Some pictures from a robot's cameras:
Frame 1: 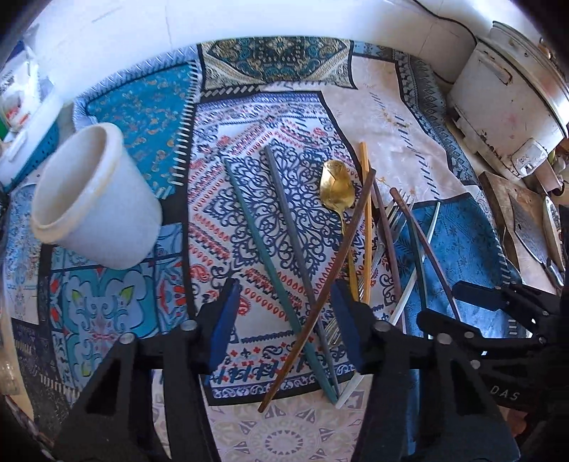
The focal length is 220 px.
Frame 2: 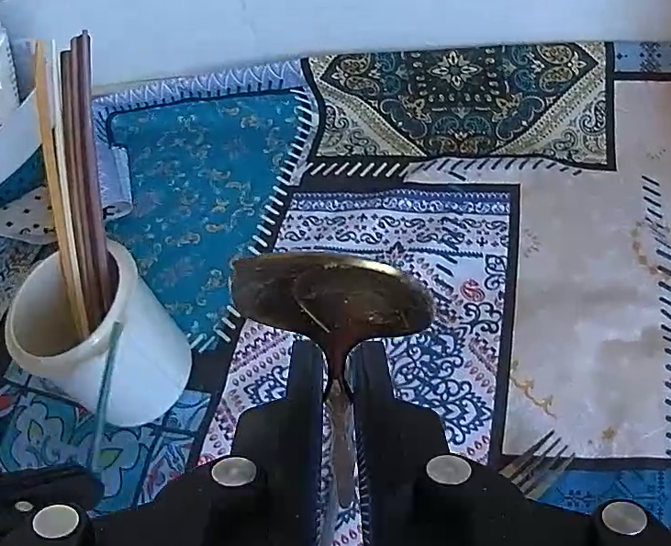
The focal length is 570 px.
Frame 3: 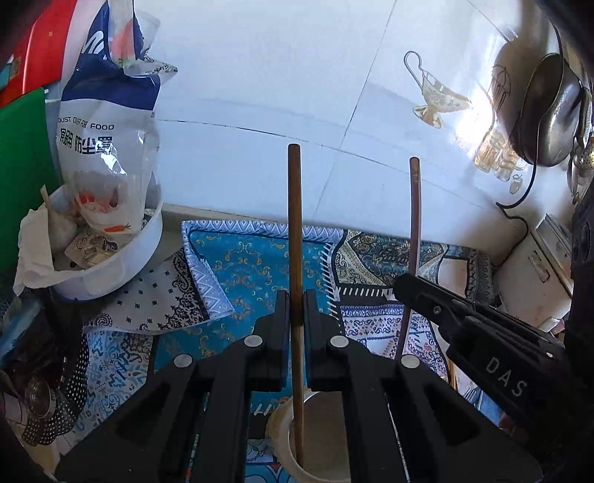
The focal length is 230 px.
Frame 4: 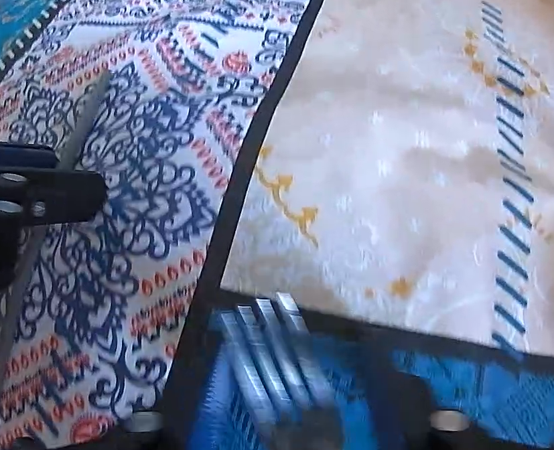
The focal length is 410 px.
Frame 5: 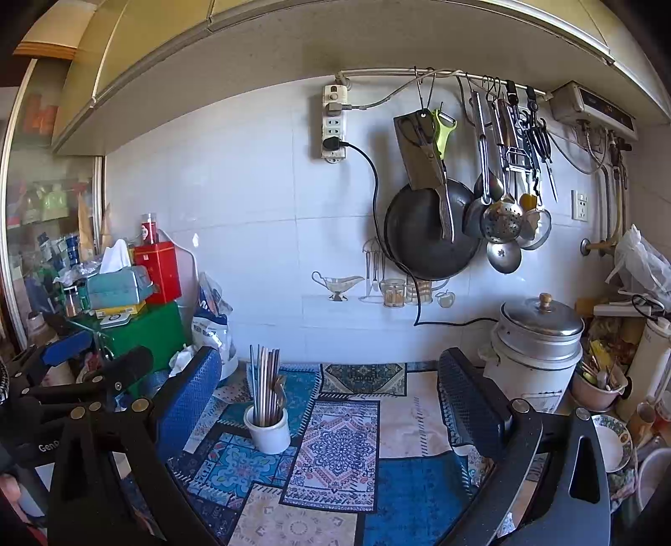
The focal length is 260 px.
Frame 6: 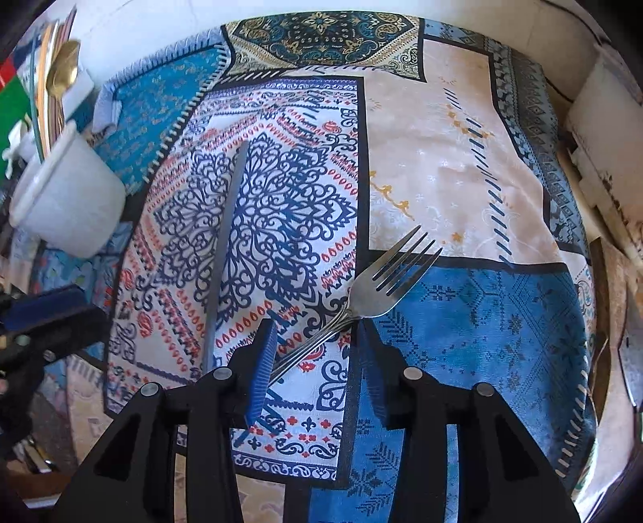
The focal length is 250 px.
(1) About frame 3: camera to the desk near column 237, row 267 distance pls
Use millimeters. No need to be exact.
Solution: 309
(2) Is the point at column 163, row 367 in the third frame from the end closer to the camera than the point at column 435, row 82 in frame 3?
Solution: Yes.
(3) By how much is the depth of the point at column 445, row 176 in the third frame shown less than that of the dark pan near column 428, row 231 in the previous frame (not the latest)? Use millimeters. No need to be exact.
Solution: 222
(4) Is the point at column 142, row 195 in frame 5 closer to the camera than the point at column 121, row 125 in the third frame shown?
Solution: No.
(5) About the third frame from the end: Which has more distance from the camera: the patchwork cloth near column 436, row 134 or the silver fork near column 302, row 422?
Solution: patchwork cloth
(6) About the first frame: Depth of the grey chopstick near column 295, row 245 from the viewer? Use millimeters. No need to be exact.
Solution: 173
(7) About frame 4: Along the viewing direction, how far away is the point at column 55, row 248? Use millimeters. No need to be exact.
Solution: 145
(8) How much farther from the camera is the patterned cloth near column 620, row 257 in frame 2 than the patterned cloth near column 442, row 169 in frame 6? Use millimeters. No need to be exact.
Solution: 180
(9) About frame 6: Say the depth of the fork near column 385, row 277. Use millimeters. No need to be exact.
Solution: 133
